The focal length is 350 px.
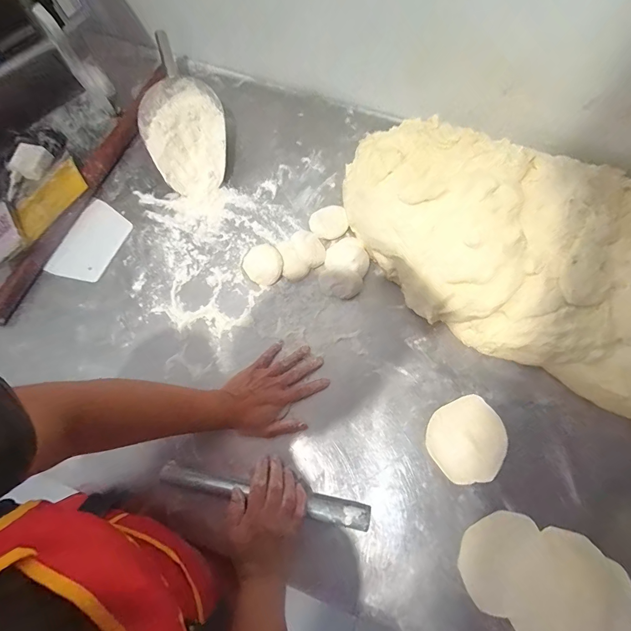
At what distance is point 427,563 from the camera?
48.2cm

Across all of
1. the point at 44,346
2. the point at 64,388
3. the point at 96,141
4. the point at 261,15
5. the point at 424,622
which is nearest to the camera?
the point at 64,388

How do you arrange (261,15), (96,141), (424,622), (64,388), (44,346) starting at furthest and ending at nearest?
(261,15), (96,141), (44,346), (424,622), (64,388)

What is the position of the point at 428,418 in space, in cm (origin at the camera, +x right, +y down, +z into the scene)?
(16.8, 15.3, 52.7)

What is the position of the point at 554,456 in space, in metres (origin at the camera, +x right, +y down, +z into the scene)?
(0.345, 0.204, 0.510)

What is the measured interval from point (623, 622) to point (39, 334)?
0.90 metres

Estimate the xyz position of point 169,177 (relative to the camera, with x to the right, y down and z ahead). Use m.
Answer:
(-0.256, -0.242, 0.621)

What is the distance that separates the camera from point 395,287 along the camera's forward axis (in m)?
0.58

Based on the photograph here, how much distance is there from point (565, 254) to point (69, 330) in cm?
74.2

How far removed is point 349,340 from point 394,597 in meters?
0.35

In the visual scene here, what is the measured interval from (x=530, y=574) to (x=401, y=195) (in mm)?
542

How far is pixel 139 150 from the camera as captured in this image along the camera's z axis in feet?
2.22

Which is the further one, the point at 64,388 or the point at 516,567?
the point at 516,567

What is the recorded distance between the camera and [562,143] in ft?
1.92

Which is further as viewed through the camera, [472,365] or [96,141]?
[96,141]

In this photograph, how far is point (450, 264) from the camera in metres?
0.49

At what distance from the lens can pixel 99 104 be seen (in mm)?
704

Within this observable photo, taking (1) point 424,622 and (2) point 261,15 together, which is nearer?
(1) point 424,622

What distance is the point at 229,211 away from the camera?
623 millimetres

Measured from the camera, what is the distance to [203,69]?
73.1 centimetres

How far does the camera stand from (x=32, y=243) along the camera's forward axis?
0.57 metres

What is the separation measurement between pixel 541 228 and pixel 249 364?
1.528 feet

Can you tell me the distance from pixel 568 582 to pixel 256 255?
2.063ft
